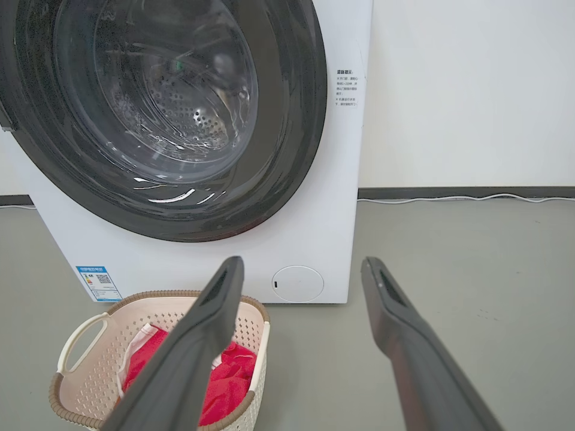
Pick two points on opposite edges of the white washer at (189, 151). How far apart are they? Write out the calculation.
Actual size ≈ 54.4 cm
Edges: (8, 151), (359, 151)
Apparent size = 359 − 8 = 351 px
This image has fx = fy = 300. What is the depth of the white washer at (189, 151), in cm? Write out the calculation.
Distance = focal length × actual size ÷ apparent size = 300 × 54.4 ÷ 351 = 46.5 cm
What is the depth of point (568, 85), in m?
0.729
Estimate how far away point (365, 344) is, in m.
0.533
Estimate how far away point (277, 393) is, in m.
0.476
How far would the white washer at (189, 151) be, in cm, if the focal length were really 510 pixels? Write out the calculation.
Distance = focal length × actual size ÷ apparent size = 510 × 54.4 ÷ 351 = 79.0 cm
